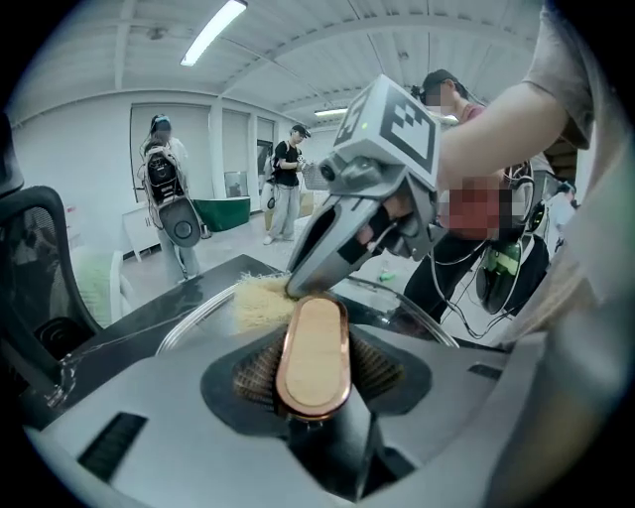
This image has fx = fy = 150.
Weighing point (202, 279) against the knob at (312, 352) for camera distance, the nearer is the knob at (312, 352).
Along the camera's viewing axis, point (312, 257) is 11.3cm out.
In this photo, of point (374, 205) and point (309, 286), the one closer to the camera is point (374, 205).
